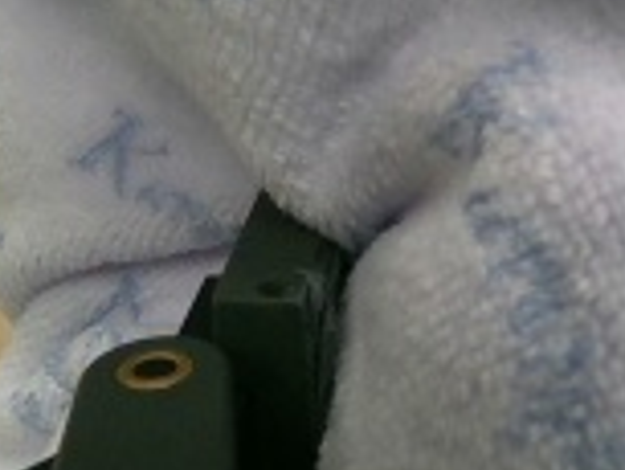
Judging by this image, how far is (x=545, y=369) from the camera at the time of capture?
63 millimetres

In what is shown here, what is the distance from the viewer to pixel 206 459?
65mm

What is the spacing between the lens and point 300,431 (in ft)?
0.26

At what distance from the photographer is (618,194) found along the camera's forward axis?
0.06 m

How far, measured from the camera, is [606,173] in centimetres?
6.2

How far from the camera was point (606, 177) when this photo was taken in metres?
0.06

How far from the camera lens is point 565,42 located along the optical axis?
2.65 inches

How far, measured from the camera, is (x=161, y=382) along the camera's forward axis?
7.5 centimetres
